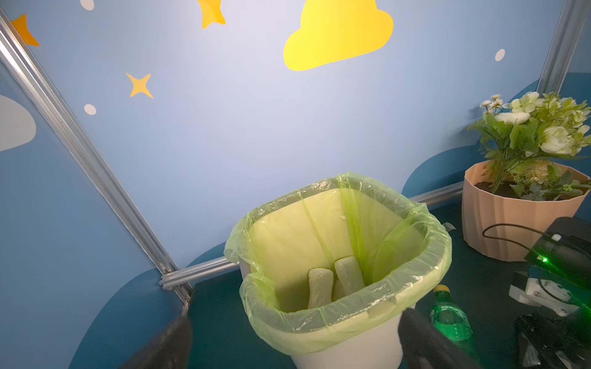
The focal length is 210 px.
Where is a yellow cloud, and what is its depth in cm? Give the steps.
Pixel: (347, 28)
Edges: (291, 35), (391, 35)
Span in the image = 391 - 291 = 100 px
Real span ≈ 21.8 cm
Distance from the camera = focal length * real span / span in the image = 210 * 21.8 / 100 = 45.8 cm
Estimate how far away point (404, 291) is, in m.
0.198
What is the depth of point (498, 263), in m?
0.513
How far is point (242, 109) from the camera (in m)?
0.467
